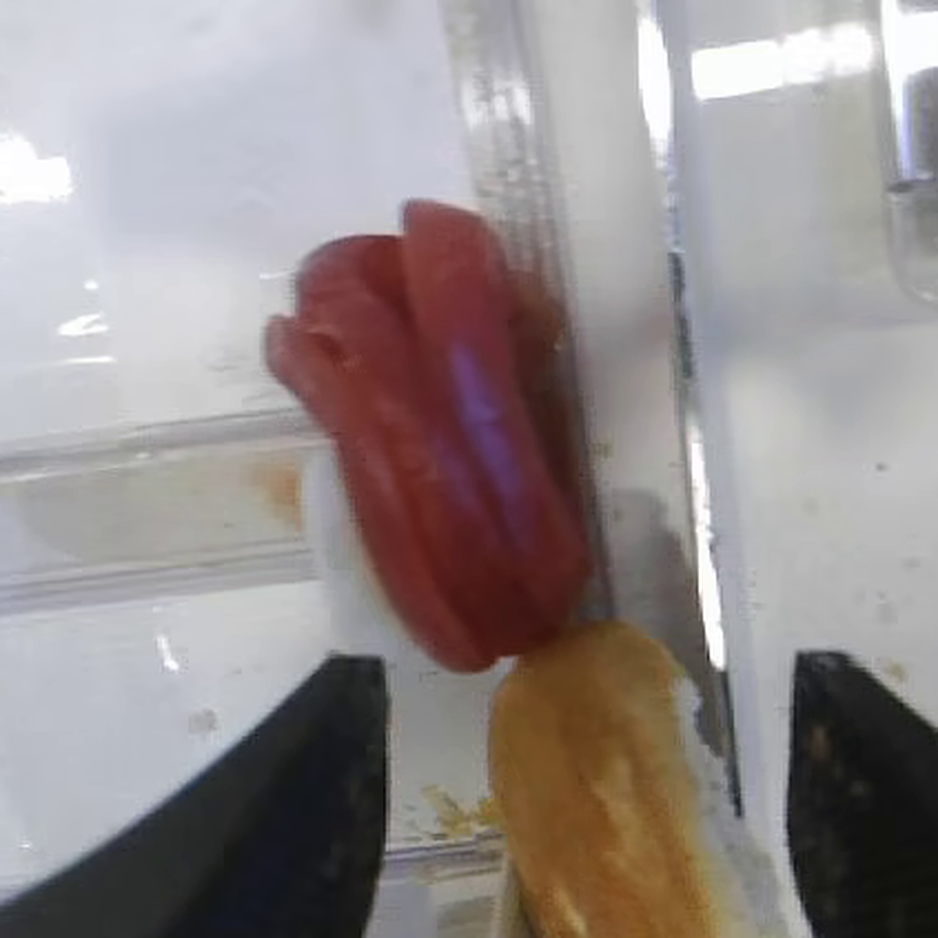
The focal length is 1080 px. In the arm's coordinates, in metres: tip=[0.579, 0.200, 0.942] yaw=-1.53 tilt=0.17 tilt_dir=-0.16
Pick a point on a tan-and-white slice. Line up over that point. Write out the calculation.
Tan-and-white slice: pixel (613, 868)
Going straight down, the gripper lands at: (569, 563)
Offset right in the image ≈ 0.008 m
Offset up in the image ≈ -0.053 m
Image right, in the arm's axes = (cos(yaw), sin(yaw)) = (cos(-1.53), sin(-1.53)) = (0.041, -0.999)
Image up, in the arm's axes = (-sin(yaw), cos(yaw)) = (0.999, 0.041)
Move = offset right × image right + offset up × image up = 0.008 × (0.041, -0.999) + (-0.053) × (0.999, 0.041) = (-0.053, -0.010) m
Goal = tip + move = (0.579, 0.200) + (-0.053, -0.010) = (0.526, 0.190) m
Length of the move = √((-0.053)² + (-0.010)²) = 0.054 m
Lined up already (within 0.02 m)? 0.054 ≥ 0.02, so no
